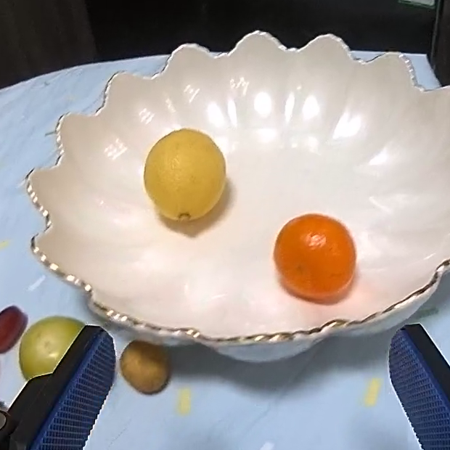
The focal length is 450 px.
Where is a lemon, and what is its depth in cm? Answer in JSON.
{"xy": [185, 176], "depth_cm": 26.5}
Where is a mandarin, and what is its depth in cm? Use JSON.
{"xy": [314, 257], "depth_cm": 22.2}
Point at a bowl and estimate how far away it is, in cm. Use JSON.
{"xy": [71, 176], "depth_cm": 27.9}
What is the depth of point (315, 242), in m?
0.224
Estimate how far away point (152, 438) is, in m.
0.198
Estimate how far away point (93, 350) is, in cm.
9.9
